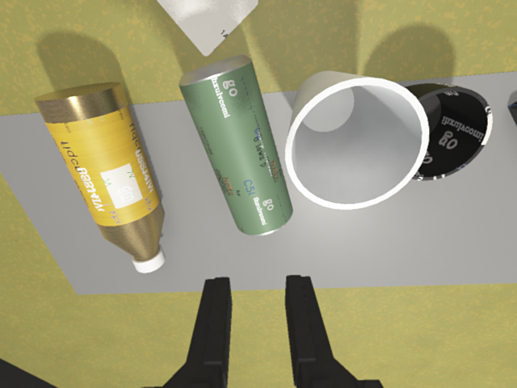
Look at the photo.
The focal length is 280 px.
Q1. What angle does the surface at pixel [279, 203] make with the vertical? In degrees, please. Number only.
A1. 42

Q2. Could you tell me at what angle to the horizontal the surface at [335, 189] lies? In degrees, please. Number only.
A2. 84

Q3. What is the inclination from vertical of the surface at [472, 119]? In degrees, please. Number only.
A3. 6

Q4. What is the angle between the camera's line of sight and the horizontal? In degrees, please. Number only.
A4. 59

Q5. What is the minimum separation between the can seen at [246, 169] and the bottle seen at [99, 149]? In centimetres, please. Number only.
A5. 4.5

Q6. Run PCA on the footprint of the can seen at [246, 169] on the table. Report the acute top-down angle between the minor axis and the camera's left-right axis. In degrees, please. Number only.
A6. 21

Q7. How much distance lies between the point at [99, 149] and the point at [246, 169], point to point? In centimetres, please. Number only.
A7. 10.5

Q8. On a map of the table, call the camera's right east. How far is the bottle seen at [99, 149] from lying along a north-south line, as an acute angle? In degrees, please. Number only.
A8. 10

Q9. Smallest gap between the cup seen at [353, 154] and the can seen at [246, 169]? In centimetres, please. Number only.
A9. 1.7

